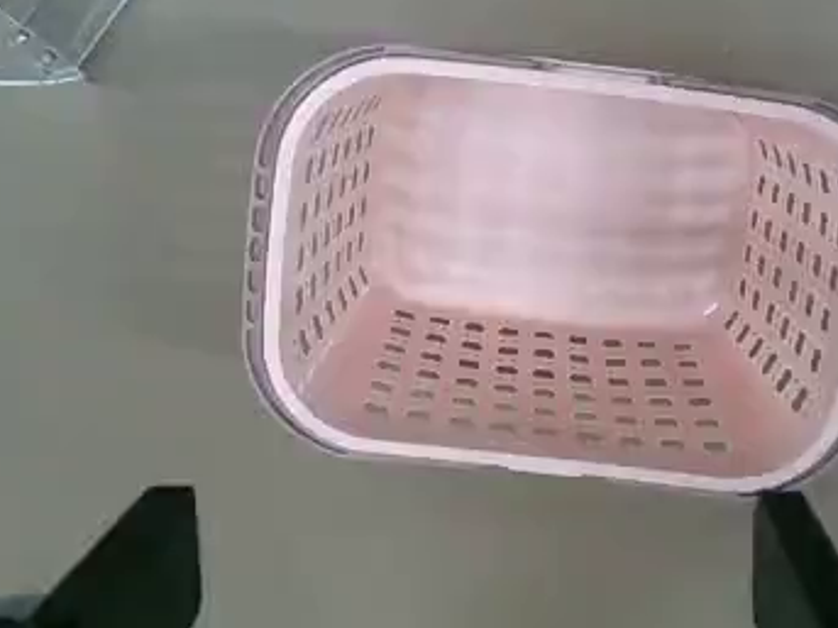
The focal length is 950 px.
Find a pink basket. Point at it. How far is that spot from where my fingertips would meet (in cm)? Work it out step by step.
Where the fingertips would meet: pixel (481, 504), depth ≈ 15.6 cm
Pink basket: pixel (531, 267), depth ≈ 61.3 cm
Forward = object depth − fingertip depth = 61.3 − 15.6 = 45.7 cm
Right of the fingertips ≈ 0.8 cm
Down from the fingertips ≈ -0.5 cm
Total distance = √(forward² + right² + down²) = √(45.7² + 0.8² + (-0.5)²) = 45.7 cm
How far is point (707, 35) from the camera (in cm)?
59.0
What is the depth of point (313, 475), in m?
0.65
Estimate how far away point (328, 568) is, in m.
0.66
